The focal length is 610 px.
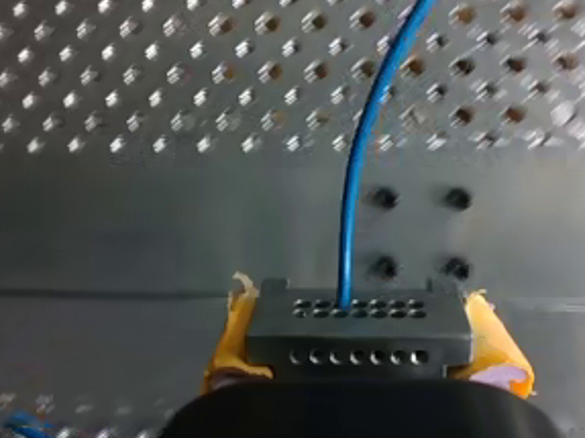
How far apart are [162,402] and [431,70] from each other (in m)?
0.193

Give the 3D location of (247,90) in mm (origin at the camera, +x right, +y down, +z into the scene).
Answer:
(-19, -55, 265)

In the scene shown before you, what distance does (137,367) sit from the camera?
0.293 m

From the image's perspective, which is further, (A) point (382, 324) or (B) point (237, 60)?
(B) point (237, 60)

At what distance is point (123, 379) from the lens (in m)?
0.295

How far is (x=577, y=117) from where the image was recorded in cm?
23.7

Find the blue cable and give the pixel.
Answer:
(369, 125)

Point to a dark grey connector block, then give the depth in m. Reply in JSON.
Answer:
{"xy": [359, 326], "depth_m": 0.112}

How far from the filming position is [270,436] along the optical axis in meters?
0.073

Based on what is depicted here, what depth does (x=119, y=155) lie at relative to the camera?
0.924 ft

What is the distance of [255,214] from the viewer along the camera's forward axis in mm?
271

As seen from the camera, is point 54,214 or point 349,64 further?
point 54,214

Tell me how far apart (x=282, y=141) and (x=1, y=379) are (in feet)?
0.592

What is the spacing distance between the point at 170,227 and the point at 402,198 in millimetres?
104

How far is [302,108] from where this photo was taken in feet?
0.857

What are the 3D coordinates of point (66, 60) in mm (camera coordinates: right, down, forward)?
(-98, -70, 282)

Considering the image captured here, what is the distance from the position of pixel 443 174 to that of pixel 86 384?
0.632ft

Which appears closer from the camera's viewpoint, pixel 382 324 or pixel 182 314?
pixel 382 324

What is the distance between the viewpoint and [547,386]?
252 mm
